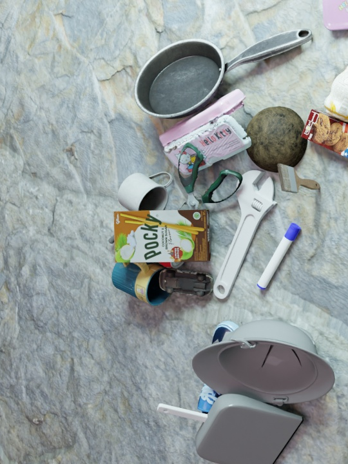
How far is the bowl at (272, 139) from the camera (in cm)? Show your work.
Edges: (275, 106), (275, 172)
Real size across the line of sight ≈ 12.0 cm
Size in pixels = 172 - 106 = 66 px
Focal length ≈ 590 px
Distance = focal length · real size / size in pixels = 590 · 12.0 / 66 = 107.3 cm
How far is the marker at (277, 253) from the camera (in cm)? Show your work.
Edges: (297, 224), (259, 288)
Real size across the line of sight ≈ 13.9 cm
Size in pixels = √((297 - 259)² + (288 - 224)²) = 74 px
Distance = focal length · real size / size in pixels = 590 · 13.9 / 74 = 110.8 cm
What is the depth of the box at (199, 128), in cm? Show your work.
Edges: (162, 146), (244, 96)
Real size across the line of sight ≈ 18.3 cm
Size in pixels = √((244 - 162)² + (146 - 96)²) = 96 px
Distance = focal length · real size / size in pixels = 590 · 18.3 / 96 = 112.5 cm
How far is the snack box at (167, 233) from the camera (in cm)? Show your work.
Edges: (113, 237), (209, 234)
Real size across the line of sight ≈ 18.9 cm
Size in pixels = √((209 - 113)² + (237 - 234)²) = 96 px
Distance = focal length · real size / size in pixels = 590 · 18.9 / 96 = 116.2 cm
